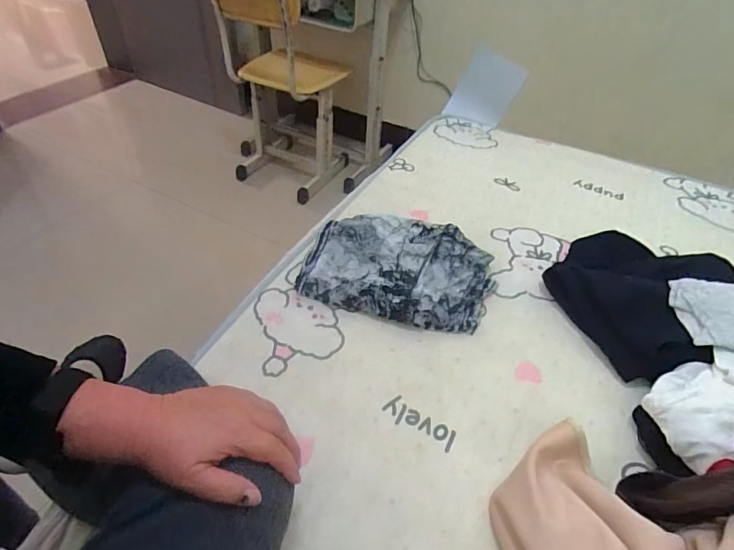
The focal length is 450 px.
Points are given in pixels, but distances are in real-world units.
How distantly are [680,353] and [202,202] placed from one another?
5.188 ft

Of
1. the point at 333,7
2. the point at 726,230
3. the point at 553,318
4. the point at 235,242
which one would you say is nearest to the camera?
the point at 553,318

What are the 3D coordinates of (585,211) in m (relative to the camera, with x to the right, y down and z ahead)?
(0.454, -0.132, 0.932)

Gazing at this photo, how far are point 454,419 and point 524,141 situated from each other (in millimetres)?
831

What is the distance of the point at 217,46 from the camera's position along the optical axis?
2.246m

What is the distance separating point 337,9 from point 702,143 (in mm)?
1320

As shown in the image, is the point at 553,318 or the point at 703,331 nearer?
the point at 703,331

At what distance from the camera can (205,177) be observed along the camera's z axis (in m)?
1.837

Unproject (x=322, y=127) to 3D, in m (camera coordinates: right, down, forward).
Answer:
(-0.167, -0.551, 1.672)

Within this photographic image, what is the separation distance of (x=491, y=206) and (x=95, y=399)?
76.5cm

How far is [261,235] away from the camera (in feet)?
5.197

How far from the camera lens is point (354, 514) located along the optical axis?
0.505 meters

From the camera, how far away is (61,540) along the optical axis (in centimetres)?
49.2

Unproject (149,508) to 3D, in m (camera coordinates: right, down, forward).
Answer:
(-0.179, 0.193, 0.368)

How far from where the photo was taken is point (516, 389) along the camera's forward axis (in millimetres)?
616

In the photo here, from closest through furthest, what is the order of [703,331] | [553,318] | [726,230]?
[703,331] < [553,318] < [726,230]

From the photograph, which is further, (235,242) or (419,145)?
(235,242)

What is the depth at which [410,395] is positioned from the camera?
0.605 meters

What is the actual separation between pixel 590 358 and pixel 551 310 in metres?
0.098

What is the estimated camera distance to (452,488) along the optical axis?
525mm

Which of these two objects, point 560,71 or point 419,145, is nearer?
point 419,145

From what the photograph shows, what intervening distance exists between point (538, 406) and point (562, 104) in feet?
4.446

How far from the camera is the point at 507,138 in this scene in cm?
114.9
